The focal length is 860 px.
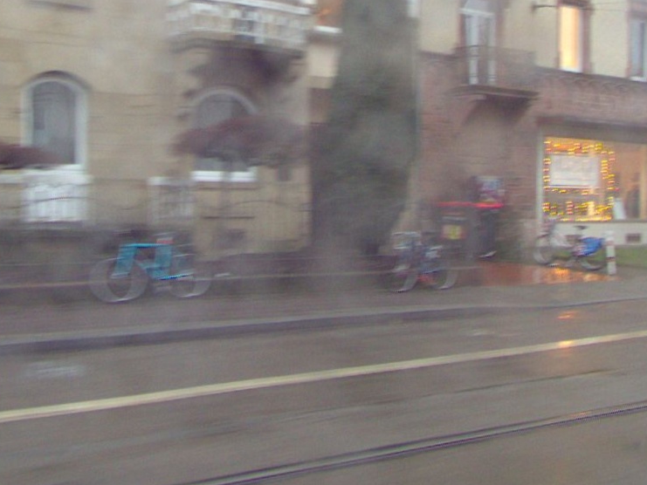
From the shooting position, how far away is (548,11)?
26386mm

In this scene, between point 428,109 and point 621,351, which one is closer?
point 621,351

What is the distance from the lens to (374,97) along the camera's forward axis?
1474 centimetres

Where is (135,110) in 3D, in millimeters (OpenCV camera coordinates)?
(-4003, -2702, 17863)

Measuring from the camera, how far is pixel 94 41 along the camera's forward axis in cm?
1725

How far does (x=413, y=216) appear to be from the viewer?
2312 cm

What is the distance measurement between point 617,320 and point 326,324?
3866mm

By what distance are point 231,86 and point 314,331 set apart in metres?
10.5

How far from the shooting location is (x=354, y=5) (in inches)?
588

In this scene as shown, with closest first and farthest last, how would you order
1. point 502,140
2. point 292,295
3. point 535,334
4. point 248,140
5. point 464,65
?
point 535,334, point 292,295, point 248,140, point 502,140, point 464,65

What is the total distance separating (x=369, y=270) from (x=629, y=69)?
19.1 m

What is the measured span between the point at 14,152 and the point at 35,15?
5560 millimetres

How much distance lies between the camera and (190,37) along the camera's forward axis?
17.4m

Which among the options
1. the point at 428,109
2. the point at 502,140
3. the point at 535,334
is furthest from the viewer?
the point at 502,140

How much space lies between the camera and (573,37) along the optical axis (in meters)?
27.6

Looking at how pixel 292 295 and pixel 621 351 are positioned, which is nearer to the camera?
pixel 621 351

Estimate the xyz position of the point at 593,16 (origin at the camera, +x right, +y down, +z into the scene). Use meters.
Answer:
(8.15, -6.72, 27.71)

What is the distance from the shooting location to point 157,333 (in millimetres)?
9202

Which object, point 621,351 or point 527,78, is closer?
point 621,351

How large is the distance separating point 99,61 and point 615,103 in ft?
58.2

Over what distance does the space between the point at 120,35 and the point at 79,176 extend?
4.73 metres

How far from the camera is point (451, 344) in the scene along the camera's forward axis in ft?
30.3

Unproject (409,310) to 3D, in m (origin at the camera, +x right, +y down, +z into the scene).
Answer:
(1.11, 0.86, 11.98)
